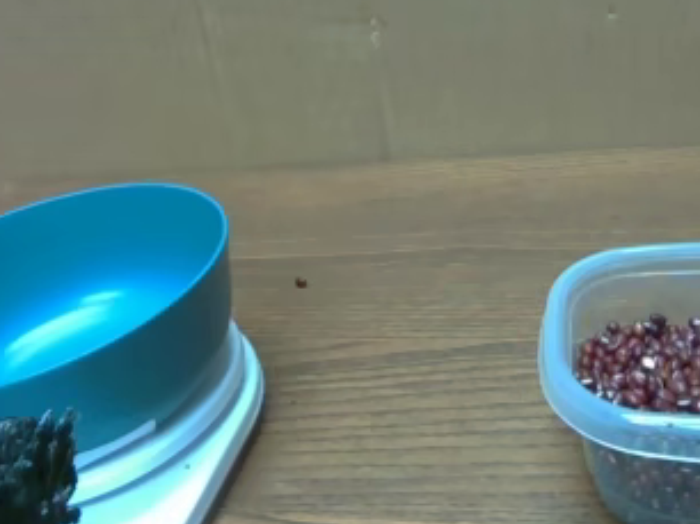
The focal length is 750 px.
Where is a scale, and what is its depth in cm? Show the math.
Pixel: (152, 477)
Endpoints: (111, 443), (216, 503)
Span in the image = sqrt((216 - 111)**2 + (503 - 443)**2) = 121 px
Real span ~ 5.1 cm
Depth = focal length * real span / span in the image = 750 * 5.1 / 121 = 31.6 cm
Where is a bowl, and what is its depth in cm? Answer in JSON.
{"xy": [60, 312], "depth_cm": 39.7}
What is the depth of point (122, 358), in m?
0.277
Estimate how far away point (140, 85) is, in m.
0.659
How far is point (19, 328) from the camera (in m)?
0.386
